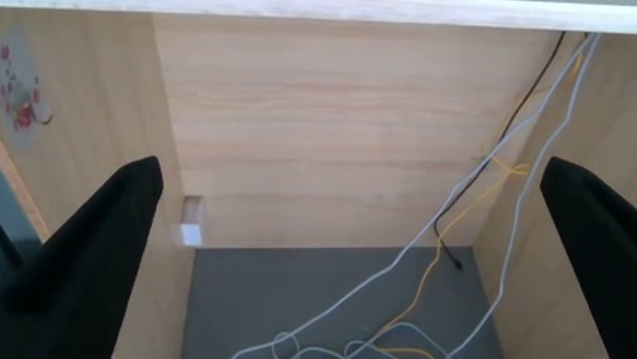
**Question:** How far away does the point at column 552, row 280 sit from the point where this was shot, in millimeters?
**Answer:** 973 millimeters.

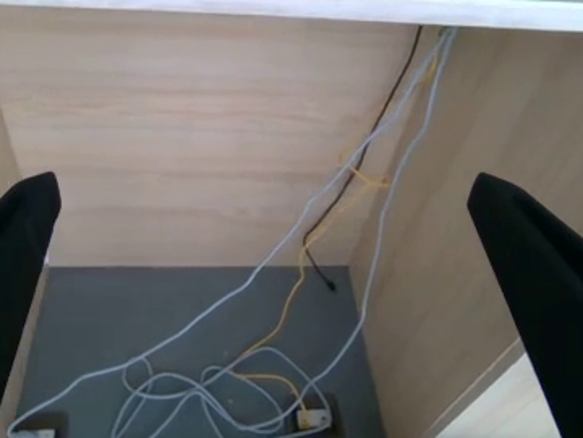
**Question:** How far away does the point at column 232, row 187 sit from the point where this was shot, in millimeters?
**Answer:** 1119 millimeters.

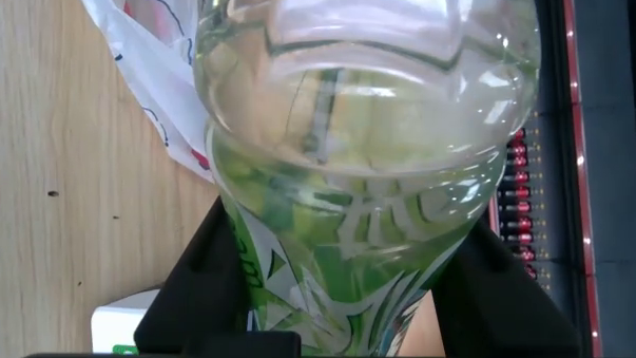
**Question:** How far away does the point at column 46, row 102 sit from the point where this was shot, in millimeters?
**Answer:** 163 millimeters.

